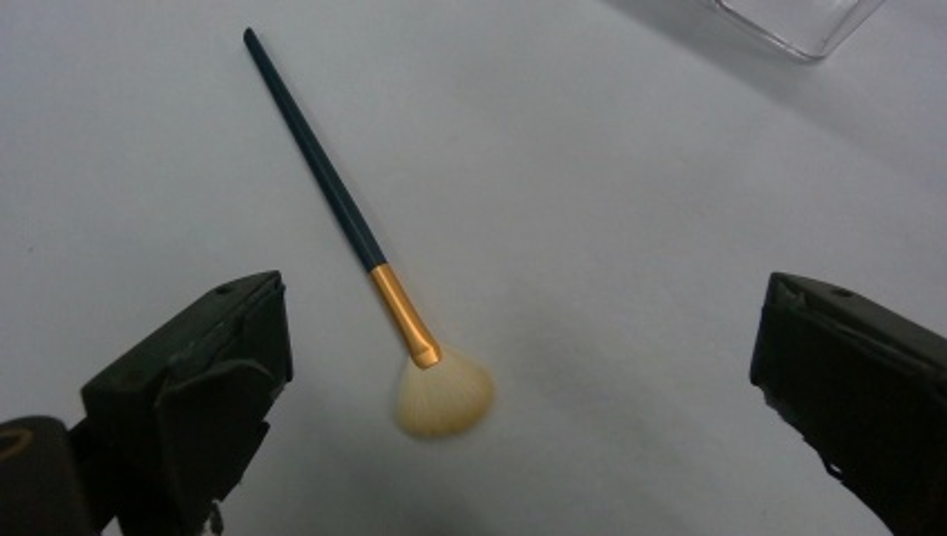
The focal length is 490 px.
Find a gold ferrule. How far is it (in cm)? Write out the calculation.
Pixel: (418, 340)
Endpoints: (374, 268), (432, 363)
Size in pixels = sqrt((432 - 374)^2 + (363 - 268)^2) = 111 px
Actual size ≈ 3.6 cm
Distance = focal length * actual size / size in pixels = 490 * 3.6 / 111 = 15.9 cm
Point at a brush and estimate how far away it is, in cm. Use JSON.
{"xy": [445, 394], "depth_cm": 15.2}
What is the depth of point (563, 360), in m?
0.15
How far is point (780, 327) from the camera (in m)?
0.08
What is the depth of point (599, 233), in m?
0.16
